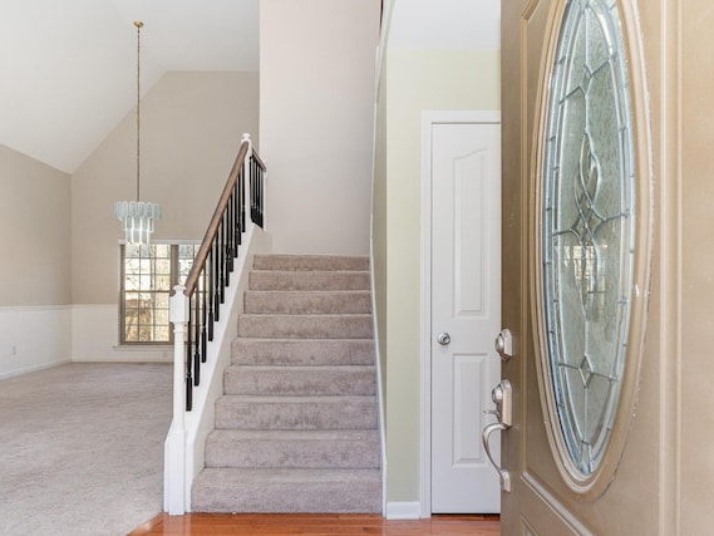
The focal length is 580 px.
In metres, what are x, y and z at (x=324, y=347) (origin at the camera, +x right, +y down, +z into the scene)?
(-0.22, 0.54, 3.96)

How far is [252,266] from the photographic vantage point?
4902 mm

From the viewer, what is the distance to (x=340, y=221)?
245 inches

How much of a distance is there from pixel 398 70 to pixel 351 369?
1.85m

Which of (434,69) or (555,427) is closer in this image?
(555,427)

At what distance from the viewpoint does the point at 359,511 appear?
305 centimetres

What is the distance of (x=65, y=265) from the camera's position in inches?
342

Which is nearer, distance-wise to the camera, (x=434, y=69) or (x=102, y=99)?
(x=434, y=69)

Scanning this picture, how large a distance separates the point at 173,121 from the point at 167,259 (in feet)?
6.96

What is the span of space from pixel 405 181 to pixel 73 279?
291 inches

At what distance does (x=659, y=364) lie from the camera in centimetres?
63

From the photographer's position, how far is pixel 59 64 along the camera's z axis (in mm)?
6794

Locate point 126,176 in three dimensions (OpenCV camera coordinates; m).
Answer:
(-3.53, -1.40, 8.81)

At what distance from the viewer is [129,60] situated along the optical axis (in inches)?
308

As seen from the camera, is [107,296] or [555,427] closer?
[555,427]

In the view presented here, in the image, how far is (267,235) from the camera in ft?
18.7

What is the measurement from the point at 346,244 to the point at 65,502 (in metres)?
3.79

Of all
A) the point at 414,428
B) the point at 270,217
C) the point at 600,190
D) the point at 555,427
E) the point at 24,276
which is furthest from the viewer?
the point at 24,276

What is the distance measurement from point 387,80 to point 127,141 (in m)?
6.86

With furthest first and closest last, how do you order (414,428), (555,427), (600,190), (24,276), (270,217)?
(24,276)
(270,217)
(414,428)
(555,427)
(600,190)

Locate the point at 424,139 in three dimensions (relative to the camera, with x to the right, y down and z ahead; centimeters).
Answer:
(36, -68, 310)

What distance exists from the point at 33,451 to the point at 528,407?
4.03 metres

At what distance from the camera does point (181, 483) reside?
3.00 meters
